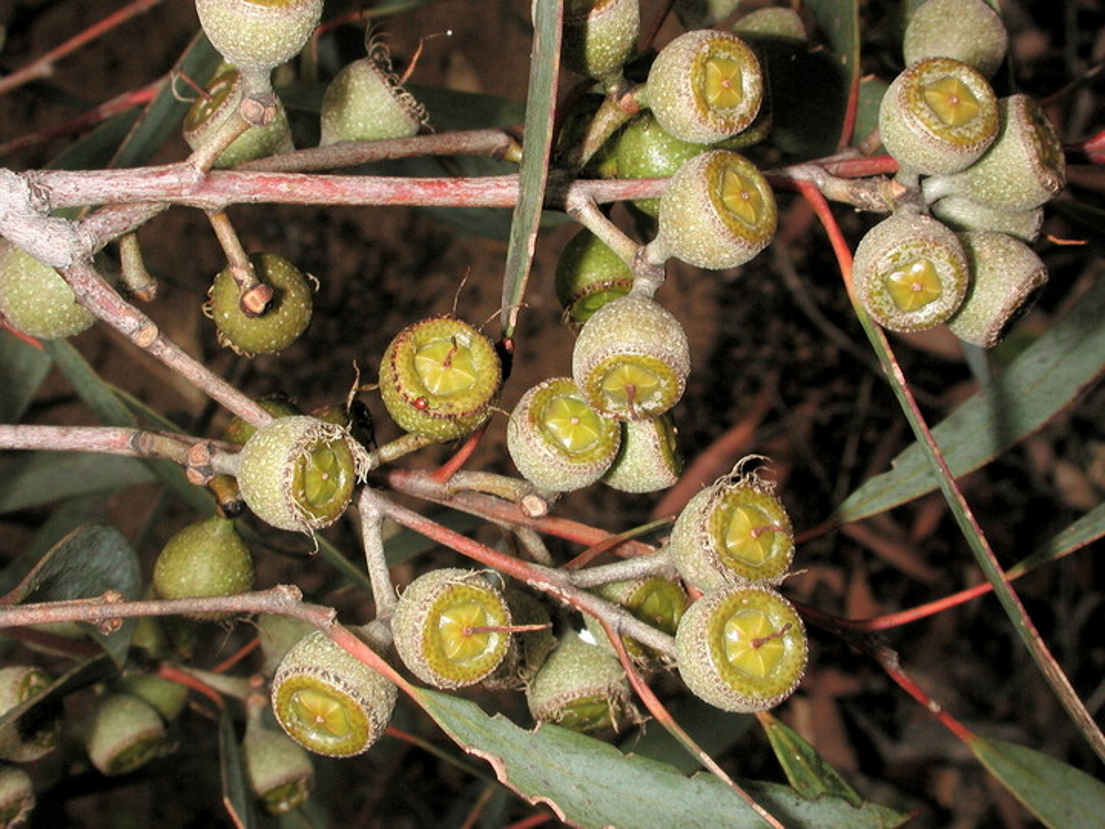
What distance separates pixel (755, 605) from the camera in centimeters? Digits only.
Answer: 14.7
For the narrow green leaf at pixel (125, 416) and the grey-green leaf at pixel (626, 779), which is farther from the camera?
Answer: narrow green leaf
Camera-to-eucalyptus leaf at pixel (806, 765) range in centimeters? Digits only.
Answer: 16.6
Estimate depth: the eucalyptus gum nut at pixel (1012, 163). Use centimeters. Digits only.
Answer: 15.2
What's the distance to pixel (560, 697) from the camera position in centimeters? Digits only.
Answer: 16.2
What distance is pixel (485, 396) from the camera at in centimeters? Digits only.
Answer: 15.2
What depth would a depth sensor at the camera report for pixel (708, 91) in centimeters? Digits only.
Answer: 15.0
